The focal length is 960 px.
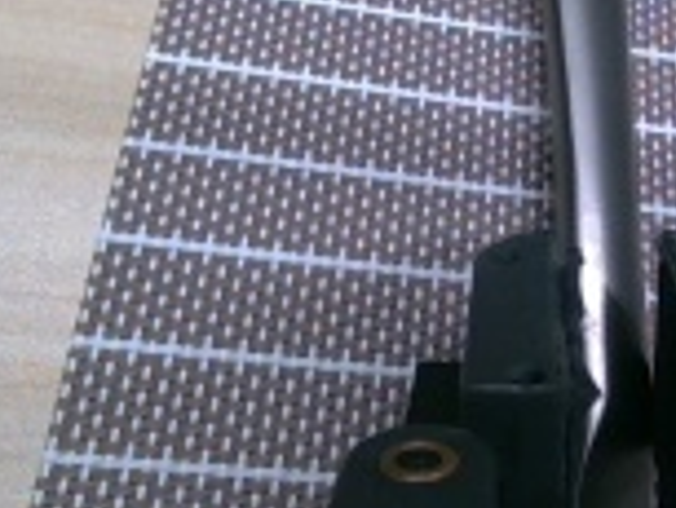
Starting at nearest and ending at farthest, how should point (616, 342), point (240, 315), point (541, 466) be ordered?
point (541, 466)
point (616, 342)
point (240, 315)

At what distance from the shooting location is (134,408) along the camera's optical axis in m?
0.109

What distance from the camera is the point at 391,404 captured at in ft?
0.359

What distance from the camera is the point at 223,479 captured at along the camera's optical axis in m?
0.106

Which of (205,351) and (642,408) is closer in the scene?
(642,408)

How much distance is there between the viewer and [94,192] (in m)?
0.120

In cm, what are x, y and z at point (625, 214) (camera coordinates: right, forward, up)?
(3.0, 9.8, 0.4)

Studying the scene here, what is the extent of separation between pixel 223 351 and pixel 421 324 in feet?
0.074

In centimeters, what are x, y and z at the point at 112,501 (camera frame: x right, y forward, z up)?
(-2.2, 10.5, -2.6)

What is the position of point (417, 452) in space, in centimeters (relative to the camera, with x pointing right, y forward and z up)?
(0.6, 7.1, -1.5)

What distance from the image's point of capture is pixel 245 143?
124mm

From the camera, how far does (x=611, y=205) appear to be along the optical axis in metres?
0.098

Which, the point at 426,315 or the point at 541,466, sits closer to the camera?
the point at 541,466

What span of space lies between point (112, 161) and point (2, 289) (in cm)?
1.9

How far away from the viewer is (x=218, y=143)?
12.3cm

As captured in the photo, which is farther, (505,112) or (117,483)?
(505,112)

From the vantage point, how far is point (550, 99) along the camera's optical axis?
0.121 meters

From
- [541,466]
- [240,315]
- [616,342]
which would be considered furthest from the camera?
[240,315]

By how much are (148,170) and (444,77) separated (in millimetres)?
40

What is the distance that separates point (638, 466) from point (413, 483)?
0.032m

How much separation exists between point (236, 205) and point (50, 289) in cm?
2.2

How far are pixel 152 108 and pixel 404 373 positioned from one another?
4.6 centimetres

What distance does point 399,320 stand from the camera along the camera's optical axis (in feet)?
0.374
